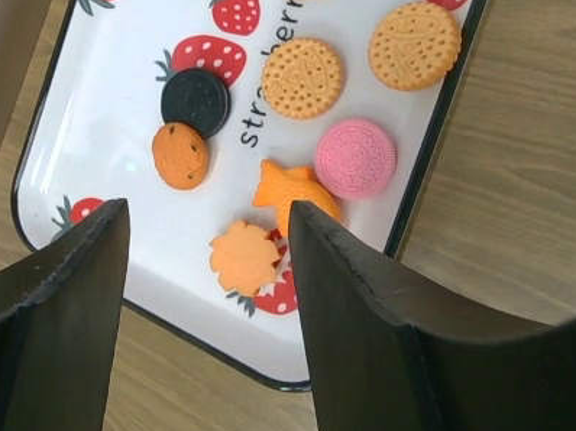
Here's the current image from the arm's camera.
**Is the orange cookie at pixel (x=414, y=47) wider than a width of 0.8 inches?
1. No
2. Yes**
2. Yes

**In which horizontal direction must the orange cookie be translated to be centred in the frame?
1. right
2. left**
2. left

